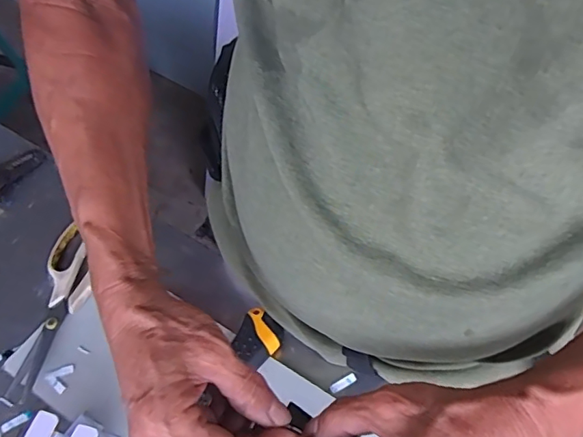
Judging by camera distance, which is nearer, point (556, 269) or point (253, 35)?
point (556, 269)

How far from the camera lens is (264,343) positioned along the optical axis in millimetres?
444

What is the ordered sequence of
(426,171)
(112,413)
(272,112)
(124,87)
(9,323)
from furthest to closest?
1. (9,323)
2. (112,413)
3. (124,87)
4. (272,112)
5. (426,171)

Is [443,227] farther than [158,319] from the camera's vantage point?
No

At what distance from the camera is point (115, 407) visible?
439mm

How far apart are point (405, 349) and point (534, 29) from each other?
0.655 feet

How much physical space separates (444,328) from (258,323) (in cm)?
21.3

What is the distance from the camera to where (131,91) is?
0.364 meters

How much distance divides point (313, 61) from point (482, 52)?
0.090 metres

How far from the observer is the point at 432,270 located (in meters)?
0.264

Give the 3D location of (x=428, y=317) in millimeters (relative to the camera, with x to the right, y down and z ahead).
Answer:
(77, 56, 273)

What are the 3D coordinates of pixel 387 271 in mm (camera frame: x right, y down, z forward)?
(52, 29, 265)

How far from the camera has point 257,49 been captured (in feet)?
0.946

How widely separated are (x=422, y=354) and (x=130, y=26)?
12.05 inches

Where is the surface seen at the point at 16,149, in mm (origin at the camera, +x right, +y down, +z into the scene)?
(-323, -80, 614)

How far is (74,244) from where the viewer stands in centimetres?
53.1

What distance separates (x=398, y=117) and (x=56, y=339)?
386 mm

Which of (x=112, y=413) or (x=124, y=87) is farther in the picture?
(x=112, y=413)

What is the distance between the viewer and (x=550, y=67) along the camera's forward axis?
0.602 ft

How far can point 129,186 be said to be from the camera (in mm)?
337

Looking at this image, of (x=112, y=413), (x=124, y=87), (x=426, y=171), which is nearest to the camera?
(x=426, y=171)

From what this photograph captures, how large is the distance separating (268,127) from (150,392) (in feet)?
0.517

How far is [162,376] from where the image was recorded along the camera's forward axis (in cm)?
27.2
